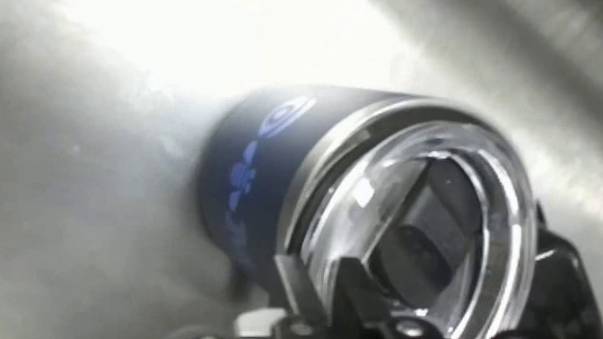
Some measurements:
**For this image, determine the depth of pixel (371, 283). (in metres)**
0.155 m

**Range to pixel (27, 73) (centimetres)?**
24.8 cm

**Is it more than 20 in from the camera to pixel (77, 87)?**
No

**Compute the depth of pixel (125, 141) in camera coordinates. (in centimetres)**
26.7 cm

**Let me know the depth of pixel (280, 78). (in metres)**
0.292 m

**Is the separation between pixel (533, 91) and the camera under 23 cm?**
No

